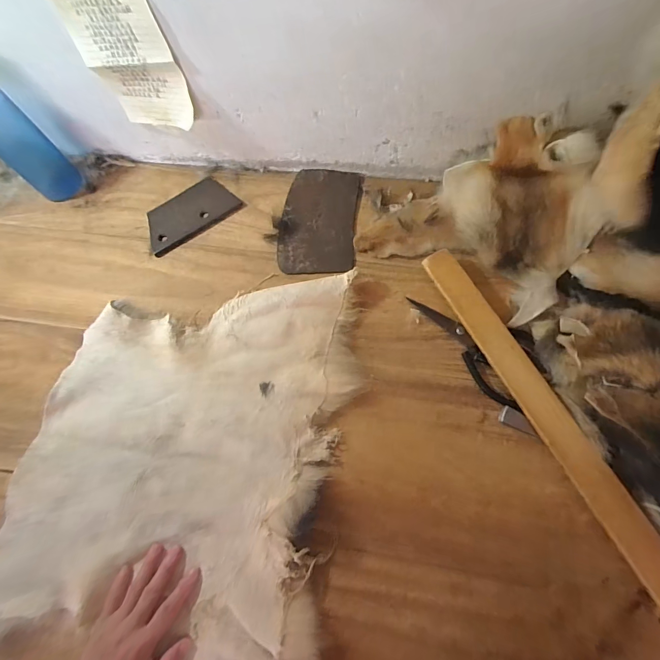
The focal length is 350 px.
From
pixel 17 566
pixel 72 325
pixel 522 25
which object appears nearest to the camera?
pixel 522 25

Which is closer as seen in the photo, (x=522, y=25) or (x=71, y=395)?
(x=522, y=25)

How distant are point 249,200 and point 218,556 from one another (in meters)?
0.559

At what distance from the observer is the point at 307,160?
637 millimetres

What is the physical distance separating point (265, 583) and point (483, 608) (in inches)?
9.99

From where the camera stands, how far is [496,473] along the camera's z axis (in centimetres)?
45.1

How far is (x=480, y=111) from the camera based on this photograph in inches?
19.44

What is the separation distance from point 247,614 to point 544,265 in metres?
0.608

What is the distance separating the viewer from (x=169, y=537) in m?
0.446

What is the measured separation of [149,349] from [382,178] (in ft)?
1.626

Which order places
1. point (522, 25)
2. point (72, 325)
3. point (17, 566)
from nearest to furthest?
point (522, 25) → point (17, 566) → point (72, 325)

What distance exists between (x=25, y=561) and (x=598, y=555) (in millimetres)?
719

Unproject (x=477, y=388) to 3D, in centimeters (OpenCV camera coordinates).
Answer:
(20.7, 8.2, 49.0)

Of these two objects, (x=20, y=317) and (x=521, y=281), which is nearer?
(x=521, y=281)

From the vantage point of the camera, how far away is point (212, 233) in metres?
0.631

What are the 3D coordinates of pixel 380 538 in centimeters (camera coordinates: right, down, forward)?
(6.2, 25.9, 43.6)

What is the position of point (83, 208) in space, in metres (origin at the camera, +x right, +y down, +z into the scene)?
(-0.482, -0.236, 0.684)

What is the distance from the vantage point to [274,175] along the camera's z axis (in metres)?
0.671

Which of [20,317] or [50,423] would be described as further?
[20,317]

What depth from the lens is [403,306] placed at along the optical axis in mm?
546

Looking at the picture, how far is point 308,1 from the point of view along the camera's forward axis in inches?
15.71

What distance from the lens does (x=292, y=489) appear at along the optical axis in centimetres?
44.9

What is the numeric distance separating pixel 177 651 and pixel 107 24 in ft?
2.554
